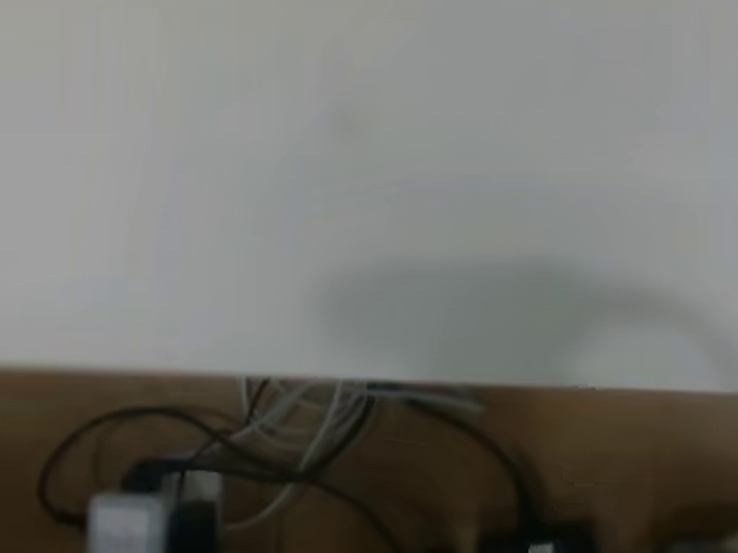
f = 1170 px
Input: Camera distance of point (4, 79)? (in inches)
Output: Its depth is about 19.0 in.
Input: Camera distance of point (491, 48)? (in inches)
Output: Its depth is about 17.6 in.
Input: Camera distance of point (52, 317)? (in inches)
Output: Its depth is about 18.9 in.
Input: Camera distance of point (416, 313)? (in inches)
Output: Its depth is about 17.9 in.
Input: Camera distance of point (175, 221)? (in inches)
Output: Its depth is about 18.5 in.
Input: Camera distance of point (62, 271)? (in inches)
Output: Its depth is about 18.9 in.
